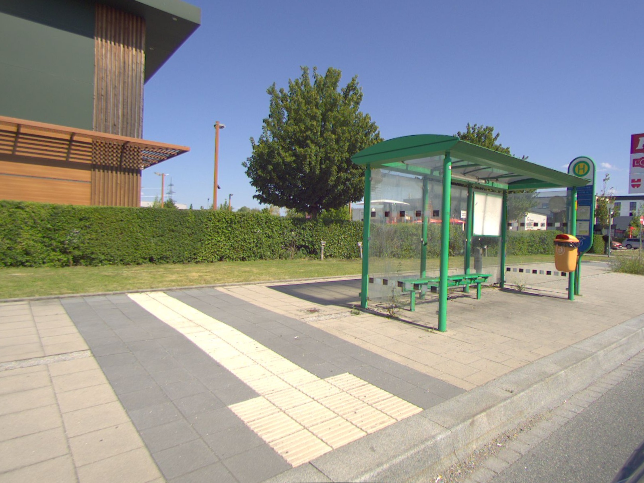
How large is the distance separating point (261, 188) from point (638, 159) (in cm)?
8210

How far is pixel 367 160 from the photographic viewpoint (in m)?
6.17

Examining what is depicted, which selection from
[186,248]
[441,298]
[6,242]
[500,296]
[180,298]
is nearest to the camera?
[180,298]

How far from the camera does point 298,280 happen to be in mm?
8817

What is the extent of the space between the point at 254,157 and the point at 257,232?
295 cm

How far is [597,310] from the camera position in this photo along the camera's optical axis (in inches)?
270

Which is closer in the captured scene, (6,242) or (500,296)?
(500,296)

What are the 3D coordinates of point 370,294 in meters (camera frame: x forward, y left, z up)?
(7.06, -0.87, -0.90)

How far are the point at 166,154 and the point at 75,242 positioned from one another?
884 centimetres

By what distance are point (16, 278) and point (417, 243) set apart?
1381 cm

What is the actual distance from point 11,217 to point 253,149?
21.4ft

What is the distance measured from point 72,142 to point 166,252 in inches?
281

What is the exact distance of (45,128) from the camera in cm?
1363

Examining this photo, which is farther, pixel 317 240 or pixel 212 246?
pixel 317 240

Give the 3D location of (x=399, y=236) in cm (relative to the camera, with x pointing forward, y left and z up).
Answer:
(1641, -320, 18)

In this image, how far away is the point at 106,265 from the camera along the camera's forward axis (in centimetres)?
978

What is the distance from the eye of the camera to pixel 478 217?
8.42 metres

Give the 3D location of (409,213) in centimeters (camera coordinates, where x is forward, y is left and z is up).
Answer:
(567, -126, 39)

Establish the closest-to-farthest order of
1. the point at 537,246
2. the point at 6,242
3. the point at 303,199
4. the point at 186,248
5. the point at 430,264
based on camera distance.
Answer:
the point at 6,242 → the point at 186,248 → the point at 430,264 → the point at 303,199 → the point at 537,246

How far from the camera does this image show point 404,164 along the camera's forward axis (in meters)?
6.65

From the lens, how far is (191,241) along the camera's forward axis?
1109cm

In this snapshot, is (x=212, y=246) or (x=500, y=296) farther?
(x=212, y=246)

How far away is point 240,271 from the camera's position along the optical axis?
9.54 meters
